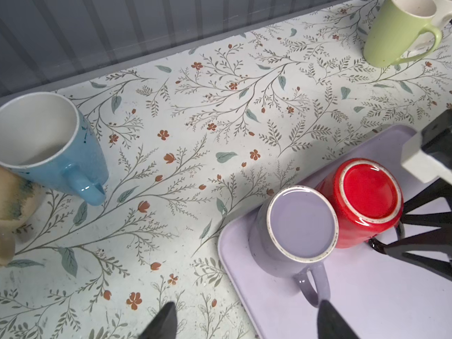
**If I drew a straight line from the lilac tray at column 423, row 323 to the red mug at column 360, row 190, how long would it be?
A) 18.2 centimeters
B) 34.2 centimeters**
A)

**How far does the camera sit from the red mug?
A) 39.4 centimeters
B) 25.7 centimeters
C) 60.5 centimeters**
B)

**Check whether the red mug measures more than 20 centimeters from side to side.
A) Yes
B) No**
B)

